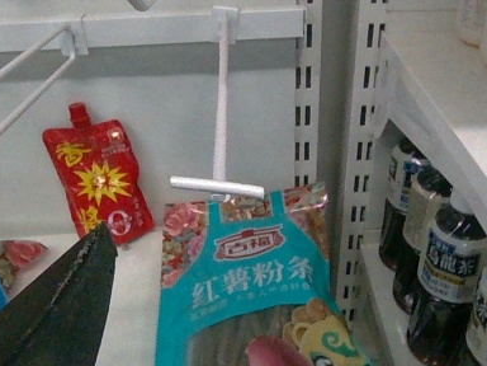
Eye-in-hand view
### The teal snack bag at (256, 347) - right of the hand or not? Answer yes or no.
No

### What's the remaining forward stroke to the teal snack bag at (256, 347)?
198 mm

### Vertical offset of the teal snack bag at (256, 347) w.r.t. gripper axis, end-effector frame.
295 mm down

